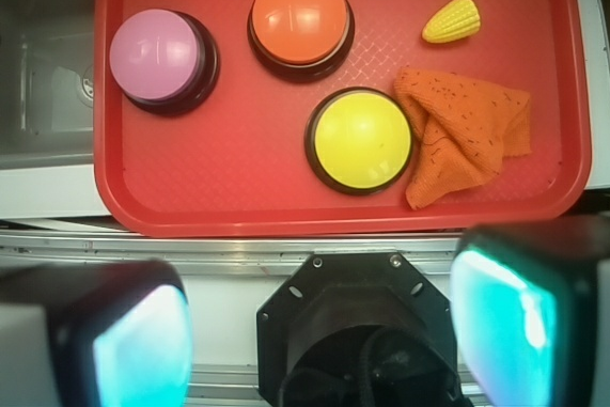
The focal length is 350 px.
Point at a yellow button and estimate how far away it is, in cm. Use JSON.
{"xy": [362, 140], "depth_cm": 25.9}
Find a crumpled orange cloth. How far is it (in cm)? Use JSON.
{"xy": [465, 132], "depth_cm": 25.4}
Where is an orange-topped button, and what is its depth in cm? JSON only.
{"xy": [301, 16], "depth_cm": 25.9}
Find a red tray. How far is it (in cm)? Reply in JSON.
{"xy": [247, 194], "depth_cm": 28.8}
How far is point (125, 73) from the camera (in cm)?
26.0
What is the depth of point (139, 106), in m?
0.287
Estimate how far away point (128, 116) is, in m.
0.290
